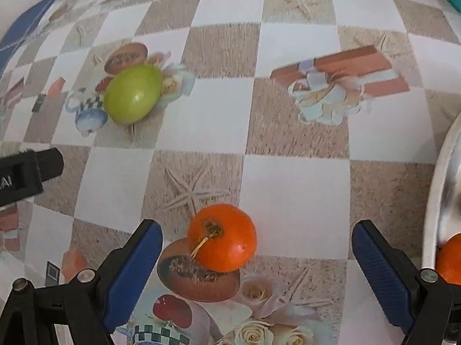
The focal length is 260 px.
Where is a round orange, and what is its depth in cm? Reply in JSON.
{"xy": [222, 234], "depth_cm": 11.7}
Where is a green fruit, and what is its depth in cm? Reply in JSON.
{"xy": [131, 95], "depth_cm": 16.1}
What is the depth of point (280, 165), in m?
0.158
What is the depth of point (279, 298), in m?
0.129
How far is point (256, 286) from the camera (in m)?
0.133
